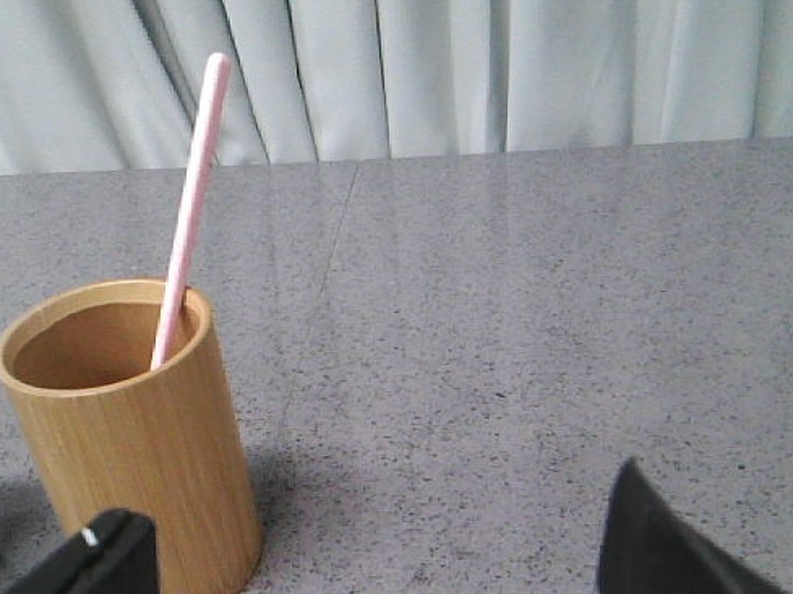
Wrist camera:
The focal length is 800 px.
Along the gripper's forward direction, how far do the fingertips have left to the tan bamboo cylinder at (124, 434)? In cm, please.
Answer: The tan bamboo cylinder at (124, 434): 15.8cm.
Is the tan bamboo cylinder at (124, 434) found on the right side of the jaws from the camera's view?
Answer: No
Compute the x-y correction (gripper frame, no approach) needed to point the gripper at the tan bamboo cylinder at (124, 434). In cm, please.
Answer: The gripper should go 8.8cm to the left and 6.0cm down.
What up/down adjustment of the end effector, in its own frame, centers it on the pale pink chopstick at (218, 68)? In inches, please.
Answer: It's 2.4in up in the gripper's frame.
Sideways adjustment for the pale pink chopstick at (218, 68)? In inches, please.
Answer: Probably 2.3in to the left.
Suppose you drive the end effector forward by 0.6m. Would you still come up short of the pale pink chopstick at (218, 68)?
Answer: No
